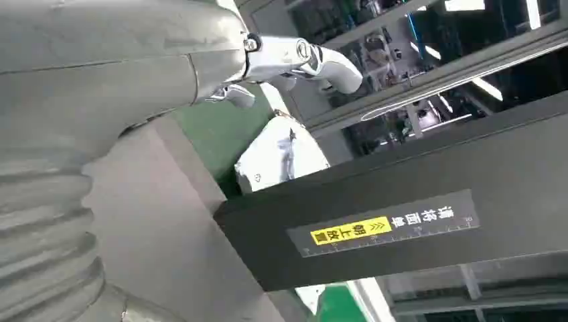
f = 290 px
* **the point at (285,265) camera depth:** 0.336 m
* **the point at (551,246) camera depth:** 0.243 m
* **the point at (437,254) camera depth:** 0.276 m
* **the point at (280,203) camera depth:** 0.297 m
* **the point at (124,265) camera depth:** 0.223 m
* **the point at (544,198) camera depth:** 0.225 m
